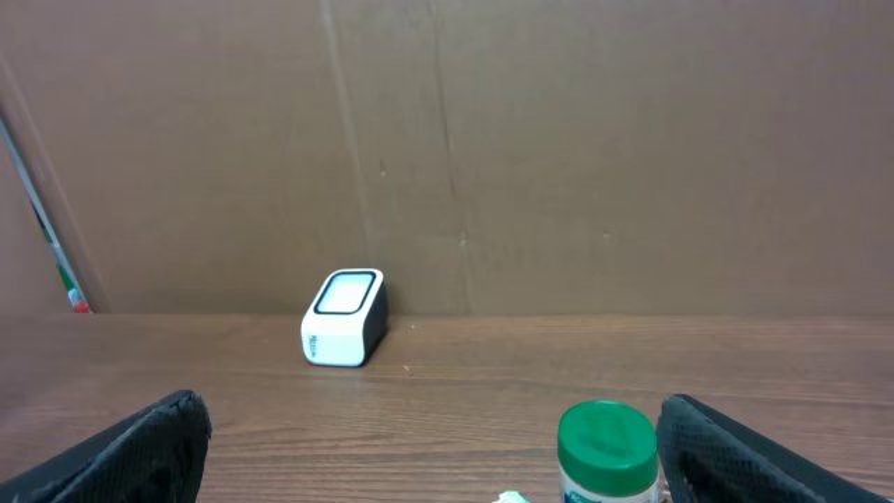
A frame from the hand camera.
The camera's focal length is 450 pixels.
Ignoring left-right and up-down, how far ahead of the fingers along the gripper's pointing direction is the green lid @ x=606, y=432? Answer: ~158 mm
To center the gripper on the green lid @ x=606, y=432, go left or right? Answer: right
